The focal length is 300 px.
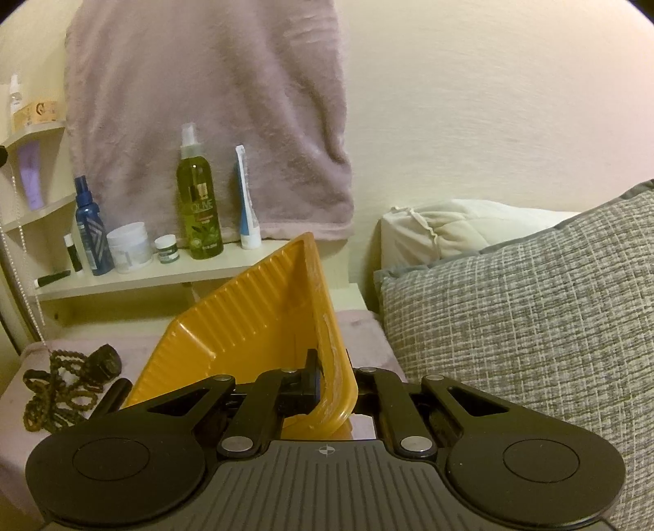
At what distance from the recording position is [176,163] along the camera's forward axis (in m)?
0.351

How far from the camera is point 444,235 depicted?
1.202 ft

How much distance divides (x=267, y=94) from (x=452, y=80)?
28.5cm

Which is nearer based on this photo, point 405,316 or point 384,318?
point 405,316

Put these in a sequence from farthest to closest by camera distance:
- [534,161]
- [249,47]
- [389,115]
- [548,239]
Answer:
[534,161] > [389,115] > [249,47] > [548,239]

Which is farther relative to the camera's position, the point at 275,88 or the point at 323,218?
the point at 323,218

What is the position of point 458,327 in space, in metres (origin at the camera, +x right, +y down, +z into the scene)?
(0.123, 0.040, 0.273)

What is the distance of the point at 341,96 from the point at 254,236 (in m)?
0.212

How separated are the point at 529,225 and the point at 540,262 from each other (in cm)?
13.2

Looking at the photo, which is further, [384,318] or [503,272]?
[384,318]

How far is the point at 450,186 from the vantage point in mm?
459

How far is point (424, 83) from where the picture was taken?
374 millimetres

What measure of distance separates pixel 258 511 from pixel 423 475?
2.9cm

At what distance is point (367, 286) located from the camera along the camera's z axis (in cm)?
51.9

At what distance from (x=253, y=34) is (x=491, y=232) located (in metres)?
0.390

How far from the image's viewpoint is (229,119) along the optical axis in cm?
33.6

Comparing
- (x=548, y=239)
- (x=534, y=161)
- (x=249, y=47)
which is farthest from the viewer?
(x=534, y=161)

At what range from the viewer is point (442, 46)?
1.128 ft

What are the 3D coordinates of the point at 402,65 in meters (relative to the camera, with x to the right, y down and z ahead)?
(0.107, -0.321, 0.358)

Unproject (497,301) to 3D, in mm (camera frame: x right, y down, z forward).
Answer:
(155, 15, 253)

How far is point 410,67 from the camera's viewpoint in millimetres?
360

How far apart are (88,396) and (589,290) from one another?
53.9 cm

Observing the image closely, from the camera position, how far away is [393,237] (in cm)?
43.4
